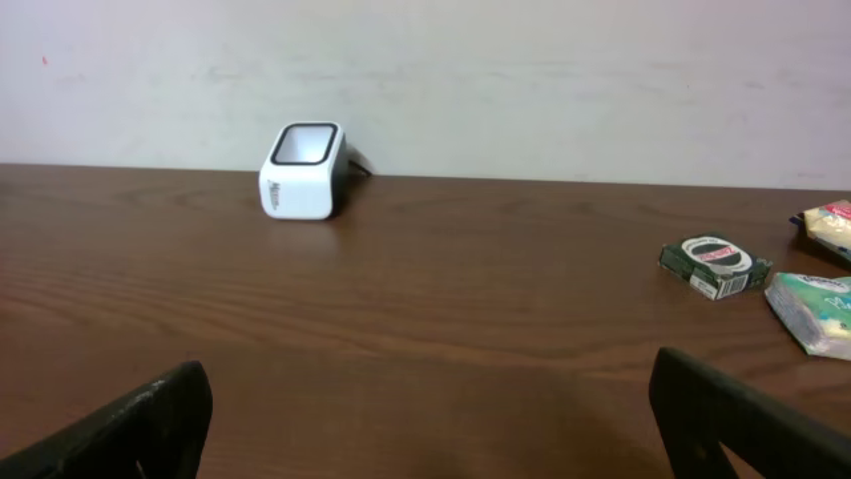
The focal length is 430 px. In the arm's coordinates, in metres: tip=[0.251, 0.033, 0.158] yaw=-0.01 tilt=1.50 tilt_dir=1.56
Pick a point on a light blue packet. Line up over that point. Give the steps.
Light blue packet: at (818, 310)
Going straight down, the gripper lands: below the image
Gap right in the image: about 0.288 m
Gap up in the image: about 0.190 m
Image right, in the arm's axes = (cos(yaw), sin(yaw)) = (cos(-0.01), sin(-0.01)) = (1.000, -0.010)
Image up, in the arm's axes = (-sin(yaw), cos(yaw)) = (0.010, 1.000)
Move = gap right * image right + gap up * image up = 0.288 * (1.000, -0.010) + 0.190 * (0.010, 1.000) = (0.290, 0.187) m
Goal = tip + move = (0.251, 0.033) + (0.290, 0.187) = (0.541, 0.220) m
Distance to move = sqrt(0.290^2 + 0.187^2) = 0.345 m
Lined up before moving (within 0.02 m)? 0.345 >= 0.02, so no
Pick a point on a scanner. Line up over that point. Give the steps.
Scanner: at (305, 169)
Going straight down, the gripper lands: below the image
Gap right in the image: about -0.140 m
Gap up in the image: about 0.402 m
Image right, in the arm's axes = (cos(yaw), sin(yaw)) = (cos(-0.01), sin(-0.01)) = (1.000, -0.010)
Image up, in the arm's axes = (-sin(yaw), cos(yaw)) = (0.010, 1.000)
Move = gap right * image right + gap up * image up = -0.140 * (1.000, -0.010) + 0.402 * (0.010, 1.000) = (-0.136, 0.403) m
Goal = tip + move = (0.251, 0.033) + (-0.136, 0.403) = (0.115, 0.436) m
Distance to move = sqrt((-0.136)^2 + 0.403^2) = 0.425 m
Lined up before moving (within 0.02 m)? 0.425 >= 0.02, so no
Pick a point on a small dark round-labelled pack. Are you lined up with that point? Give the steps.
Small dark round-labelled pack: at (714, 266)
Going straight down, the gripper lands: below the image
Gap right in the image: about 0.253 m
Gap up in the image: about 0.259 m
Image right, in the arm's axes = (cos(yaw), sin(yaw)) = (cos(-0.01), sin(-0.01)) = (1.000, -0.010)
Image up, in the arm's axes = (-sin(yaw), cos(yaw)) = (0.010, 1.000)
Move = gap right * image right + gap up * image up = 0.253 * (1.000, -0.010) + 0.259 * (0.010, 1.000) = (0.256, 0.256) m
Goal = tip + move = (0.251, 0.033) + (0.256, 0.256) = (0.507, 0.289) m
Distance to move = sqrt(0.256^2 + 0.256^2) = 0.362 m
Lined up (within 0.02 m)? 0.362 >= 0.02, so no
